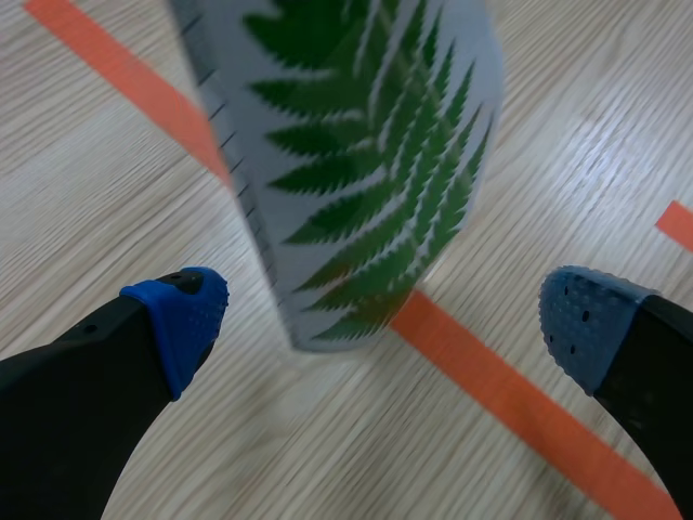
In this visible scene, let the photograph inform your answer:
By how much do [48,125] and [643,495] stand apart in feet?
0.974

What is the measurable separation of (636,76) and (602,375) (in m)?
0.206

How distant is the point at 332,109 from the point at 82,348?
0.190 feet

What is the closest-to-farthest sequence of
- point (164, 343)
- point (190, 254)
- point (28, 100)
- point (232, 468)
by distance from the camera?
point (164, 343) → point (232, 468) → point (190, 254) → point (28, 100)

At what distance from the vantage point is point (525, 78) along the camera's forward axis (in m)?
0.220

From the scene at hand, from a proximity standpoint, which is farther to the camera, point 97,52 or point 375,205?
point 97,52

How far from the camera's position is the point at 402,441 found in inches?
6.14

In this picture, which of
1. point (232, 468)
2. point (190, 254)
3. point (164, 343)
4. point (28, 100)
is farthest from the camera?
point (28, 100)

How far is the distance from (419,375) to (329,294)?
7.8 cm

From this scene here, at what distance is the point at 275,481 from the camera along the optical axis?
5.92 inches

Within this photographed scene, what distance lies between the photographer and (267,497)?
148 mm

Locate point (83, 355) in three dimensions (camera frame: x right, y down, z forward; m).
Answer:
(-0.044, 0.015, 0.070)

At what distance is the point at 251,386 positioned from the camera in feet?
0.531

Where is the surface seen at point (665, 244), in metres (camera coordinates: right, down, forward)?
(0.141, -0.011, 0.188)

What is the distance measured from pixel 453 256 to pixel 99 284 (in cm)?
14.9

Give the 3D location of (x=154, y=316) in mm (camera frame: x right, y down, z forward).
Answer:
(-40, 10, 86)

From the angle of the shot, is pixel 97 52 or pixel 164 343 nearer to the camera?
pixel 164 343

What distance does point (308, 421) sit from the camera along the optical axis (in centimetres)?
15.8

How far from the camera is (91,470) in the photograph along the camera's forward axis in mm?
74

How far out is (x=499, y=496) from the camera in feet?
0.492

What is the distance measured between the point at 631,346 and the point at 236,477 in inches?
5.17

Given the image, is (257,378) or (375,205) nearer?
(375,205)

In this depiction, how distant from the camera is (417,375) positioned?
0.165 m
